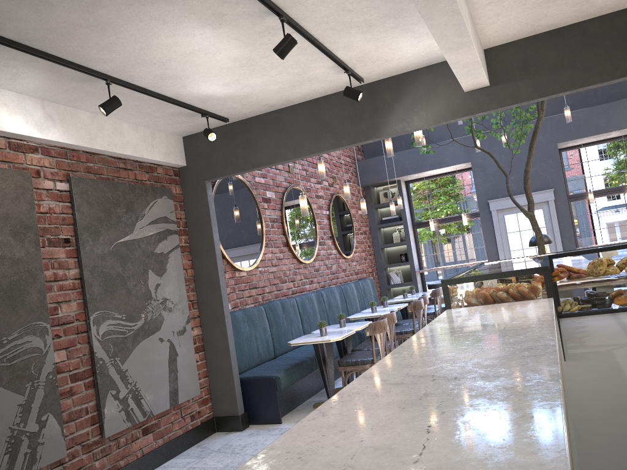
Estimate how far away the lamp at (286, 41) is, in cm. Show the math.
Opposite edges: (284, 18), (276, 54)
True size ≈ 21.6 cm
Apparent size = sqrt((284 - 276)^2 + (54 - 18)^2) = 37 px
Focal length ≈ 540 px
Depth = focal length * true size / apparent size = 540 * 21.6 / 37 = 315.2 cm
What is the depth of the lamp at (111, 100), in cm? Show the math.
Opposite edges: (106, 81), (121, 106)
True size ≈ 20.3 cm
Apparent size = sqrt((121 - 106)^2 + (106 - 81)^2) = 29 px
Depth = focal length * true size / apparent size = 540 * 20.3 / 29 = 378.0 cm
